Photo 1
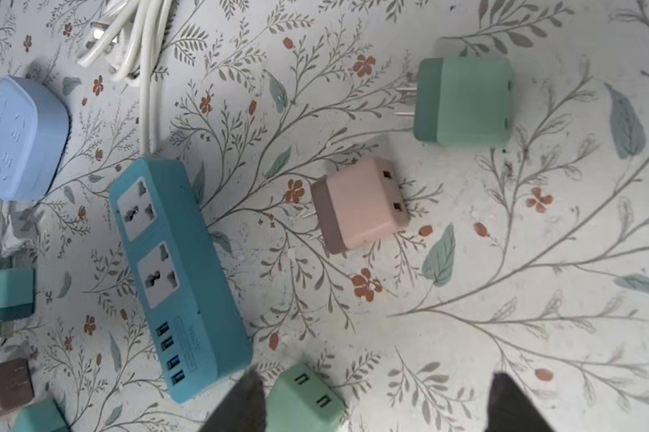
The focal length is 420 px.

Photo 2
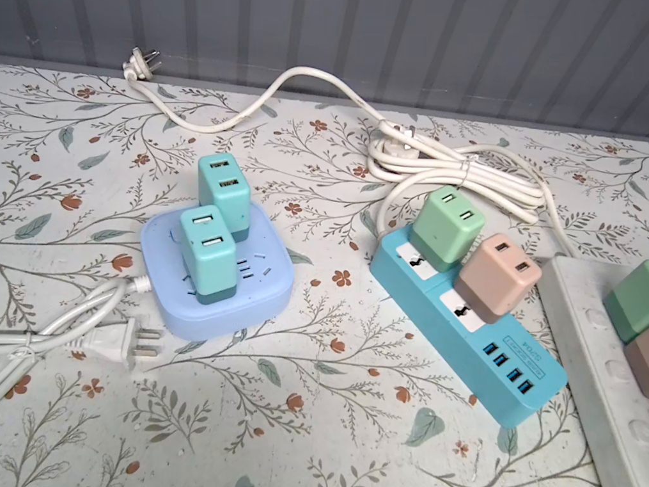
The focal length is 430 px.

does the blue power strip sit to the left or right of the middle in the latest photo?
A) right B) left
A)

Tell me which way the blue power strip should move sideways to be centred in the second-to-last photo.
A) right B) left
A)

